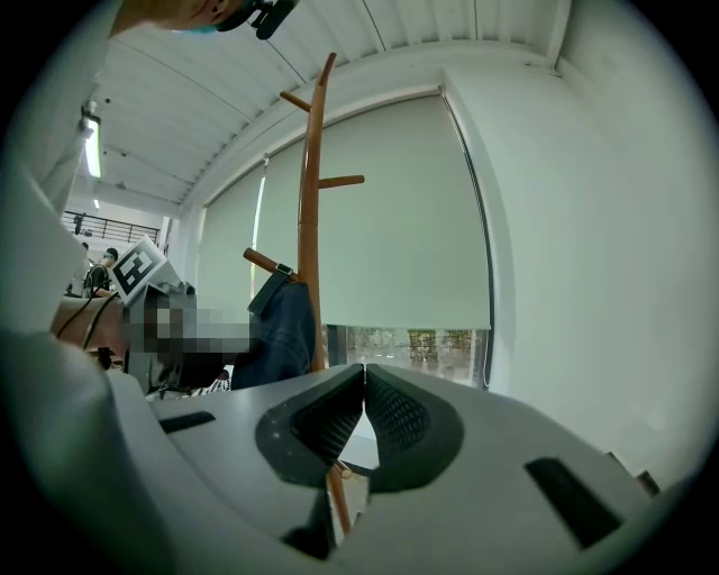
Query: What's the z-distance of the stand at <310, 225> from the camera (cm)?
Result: That's 24.8 cm.
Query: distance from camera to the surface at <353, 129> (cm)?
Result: I'd say 104.0 cm.
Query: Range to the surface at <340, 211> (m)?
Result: I'd say 1.036 m.
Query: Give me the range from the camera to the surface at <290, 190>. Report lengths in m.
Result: Its depth is about 1.236 m.
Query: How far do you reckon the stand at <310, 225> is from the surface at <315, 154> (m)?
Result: It's about 0.147 m.
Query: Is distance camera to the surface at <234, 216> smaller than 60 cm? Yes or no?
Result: no
